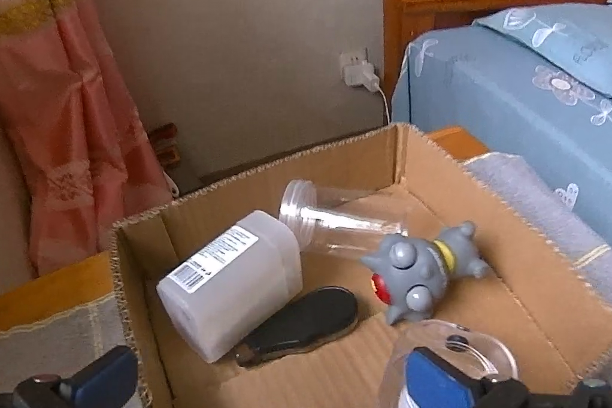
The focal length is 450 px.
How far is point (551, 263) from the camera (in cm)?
24.0
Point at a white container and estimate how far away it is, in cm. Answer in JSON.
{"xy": [245, 274], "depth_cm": 26.6}
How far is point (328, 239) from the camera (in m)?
0.321
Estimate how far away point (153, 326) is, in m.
0.309
